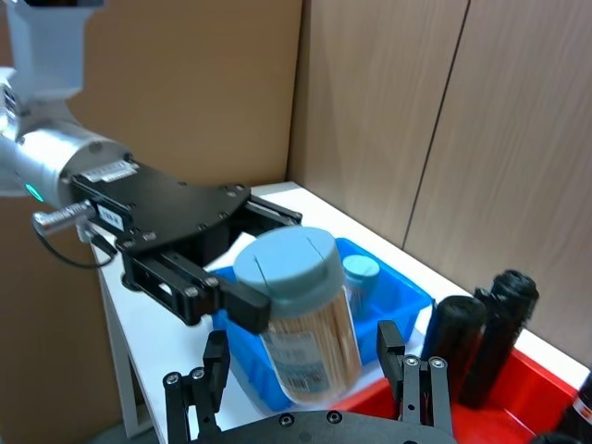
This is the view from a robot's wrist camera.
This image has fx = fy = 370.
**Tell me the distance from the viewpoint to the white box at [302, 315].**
no white box visible

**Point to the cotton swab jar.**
[298, 277]

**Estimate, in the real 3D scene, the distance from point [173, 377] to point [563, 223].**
about 523 mm

